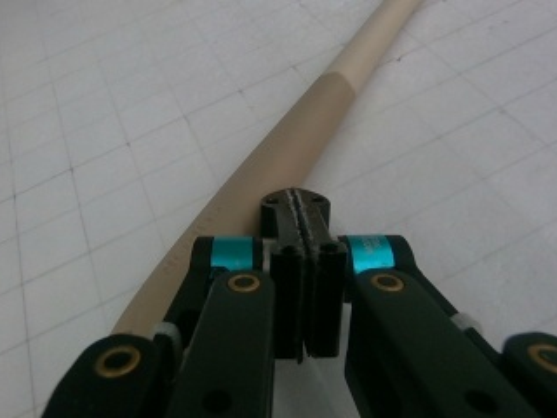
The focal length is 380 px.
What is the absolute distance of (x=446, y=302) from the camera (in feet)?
0.230

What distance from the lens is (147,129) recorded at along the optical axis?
0.145m

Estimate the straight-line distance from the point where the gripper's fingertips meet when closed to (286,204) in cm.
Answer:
2.7

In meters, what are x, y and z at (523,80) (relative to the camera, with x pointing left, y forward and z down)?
(-0.083, 0.135, -0.044)

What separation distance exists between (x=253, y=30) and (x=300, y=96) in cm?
4.9

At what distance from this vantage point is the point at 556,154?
119 millimetres

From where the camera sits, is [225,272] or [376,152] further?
[376,152]

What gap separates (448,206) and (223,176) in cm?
7.1

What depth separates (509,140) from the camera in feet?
0.405

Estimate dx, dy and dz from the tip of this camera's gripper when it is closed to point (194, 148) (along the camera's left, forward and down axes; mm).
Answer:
(32, 24, -28)

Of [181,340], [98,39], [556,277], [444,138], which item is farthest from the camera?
[98,39]

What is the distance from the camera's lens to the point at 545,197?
0.369 feet

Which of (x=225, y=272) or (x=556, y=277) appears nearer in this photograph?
(x=225, y=272)

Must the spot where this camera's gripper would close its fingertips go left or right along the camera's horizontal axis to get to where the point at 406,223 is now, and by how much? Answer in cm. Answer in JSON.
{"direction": "right", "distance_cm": 3.6}

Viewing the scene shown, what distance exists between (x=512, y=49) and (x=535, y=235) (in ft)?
0.250

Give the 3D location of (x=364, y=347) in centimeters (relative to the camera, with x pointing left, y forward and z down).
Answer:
(-1.4, 6.4, 2.3)

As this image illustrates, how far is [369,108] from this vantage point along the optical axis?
0.449ft

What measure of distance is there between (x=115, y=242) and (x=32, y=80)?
10.9 cm

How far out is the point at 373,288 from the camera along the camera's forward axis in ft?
0.211

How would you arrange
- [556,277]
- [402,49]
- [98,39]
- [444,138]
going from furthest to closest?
[98,39], [402,49], [444,138], [556,277]

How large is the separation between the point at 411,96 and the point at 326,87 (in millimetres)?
32

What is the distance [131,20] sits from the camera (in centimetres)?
18.6

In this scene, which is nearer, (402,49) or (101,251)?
(101,251)

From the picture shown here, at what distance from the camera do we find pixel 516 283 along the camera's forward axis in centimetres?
10.2

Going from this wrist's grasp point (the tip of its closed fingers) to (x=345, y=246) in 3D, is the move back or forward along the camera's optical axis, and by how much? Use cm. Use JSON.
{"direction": "back", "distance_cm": 3.6}

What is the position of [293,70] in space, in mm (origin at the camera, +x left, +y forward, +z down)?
(-6, 152, -55)

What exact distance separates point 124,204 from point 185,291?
7.1 cm
